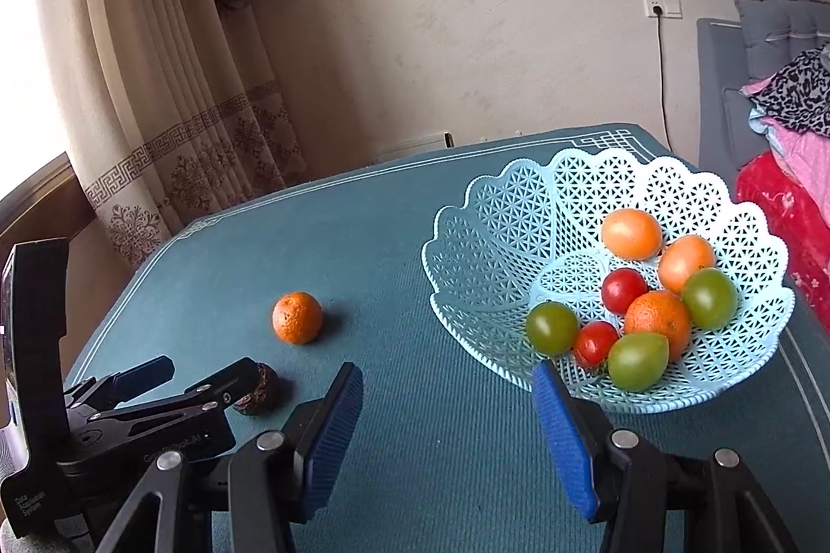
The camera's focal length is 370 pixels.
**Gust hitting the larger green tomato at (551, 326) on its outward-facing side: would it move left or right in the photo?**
Left

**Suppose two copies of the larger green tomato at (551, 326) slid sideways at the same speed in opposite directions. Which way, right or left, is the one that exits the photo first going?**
Right

